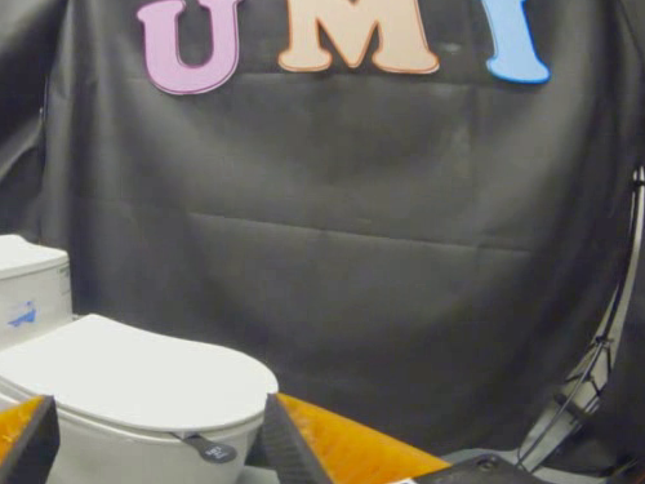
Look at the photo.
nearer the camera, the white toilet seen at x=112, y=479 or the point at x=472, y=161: the white toilet seen at x=112, y=479
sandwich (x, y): not in frame
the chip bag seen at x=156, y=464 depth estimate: not found
